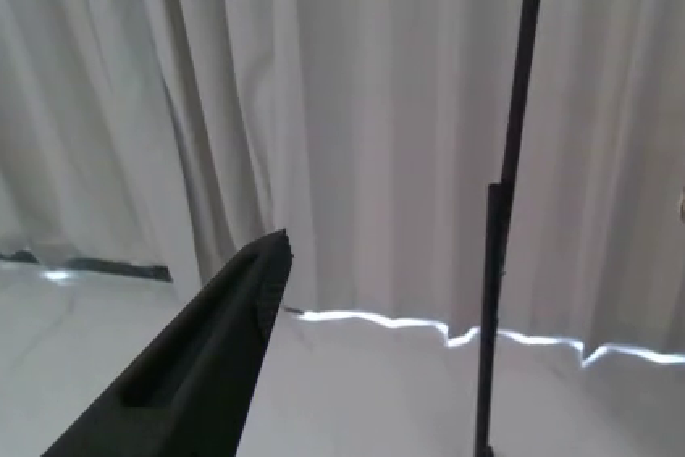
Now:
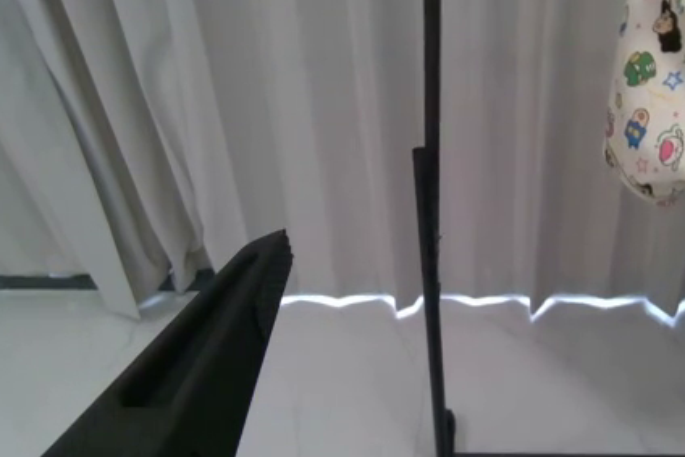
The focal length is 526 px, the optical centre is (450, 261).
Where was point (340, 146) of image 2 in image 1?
[414, 172]
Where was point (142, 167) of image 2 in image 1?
[229, 173]
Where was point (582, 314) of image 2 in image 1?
[636, 366]
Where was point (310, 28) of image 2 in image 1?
[401, 59]
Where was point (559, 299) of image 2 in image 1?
[613, 348]
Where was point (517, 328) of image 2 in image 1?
[567, 372]
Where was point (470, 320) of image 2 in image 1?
[520, 358]
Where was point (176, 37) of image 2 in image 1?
[278, 58]
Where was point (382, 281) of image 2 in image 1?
[437, 308]
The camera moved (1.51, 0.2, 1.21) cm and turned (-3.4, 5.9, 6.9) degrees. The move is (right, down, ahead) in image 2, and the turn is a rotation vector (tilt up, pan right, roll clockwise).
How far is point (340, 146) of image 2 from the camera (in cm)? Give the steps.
Match in image 1: (414, 172)
Lens distortion: small
Without the rotation = (414, 172) rotated by (3.4, -5.9, -6.9) degrees = (346, 147)
Disparity in x = 346 - 340 = 6 px, too small to triangulate
Depth by eye ≈ 142.0 cm
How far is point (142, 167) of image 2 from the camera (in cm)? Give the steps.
Match in image 1: (229, 173)
Lens distortion: small
Without the rotation = (229, 173) rotated by (3.4, -5.9, -6.9) degrees = (148, 168)
Disparity in x = 148 - 142 = 6 px, too small to triangulate
Depth by eye ≈ 146.3 cm
